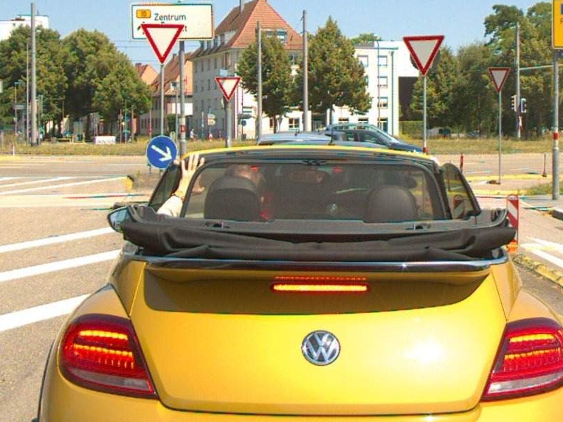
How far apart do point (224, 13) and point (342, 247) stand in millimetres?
22199

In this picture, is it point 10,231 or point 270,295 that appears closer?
point 270,295

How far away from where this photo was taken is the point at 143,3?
25348mm

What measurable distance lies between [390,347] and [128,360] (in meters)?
0.83

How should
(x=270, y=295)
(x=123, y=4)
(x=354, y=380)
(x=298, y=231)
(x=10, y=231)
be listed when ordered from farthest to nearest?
1. (x=123, y=4)
2. (x=10, y=231)
3. (x=298, y=231)
4. (x=270, y=295)
5. (x=354, y=380)

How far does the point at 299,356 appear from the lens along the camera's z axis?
332 cm

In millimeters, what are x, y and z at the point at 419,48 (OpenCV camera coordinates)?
(2620, -2930, 21362)

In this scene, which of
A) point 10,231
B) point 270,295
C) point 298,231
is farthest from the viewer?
point 10,231

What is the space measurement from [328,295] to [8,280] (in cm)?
915

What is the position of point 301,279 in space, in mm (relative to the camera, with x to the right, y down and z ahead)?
(61, 193, 3386)

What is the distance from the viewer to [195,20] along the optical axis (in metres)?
25.3

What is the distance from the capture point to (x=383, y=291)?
3.49 metres

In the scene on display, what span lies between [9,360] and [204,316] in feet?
15.2

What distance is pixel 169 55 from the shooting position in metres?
21.2

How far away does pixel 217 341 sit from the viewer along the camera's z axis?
11.0ft

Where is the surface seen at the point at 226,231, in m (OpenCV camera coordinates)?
(-0.18, 0.06, 3.83)

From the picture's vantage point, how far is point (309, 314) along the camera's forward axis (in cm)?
343

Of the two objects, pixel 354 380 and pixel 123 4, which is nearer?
pixel 354 380

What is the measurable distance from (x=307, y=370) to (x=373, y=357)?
0.63 feet

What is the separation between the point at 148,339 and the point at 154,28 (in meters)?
18.2

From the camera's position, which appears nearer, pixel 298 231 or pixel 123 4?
pixel 298 231

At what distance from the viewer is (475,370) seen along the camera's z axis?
3272 millimetres

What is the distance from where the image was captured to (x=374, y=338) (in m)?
3.31
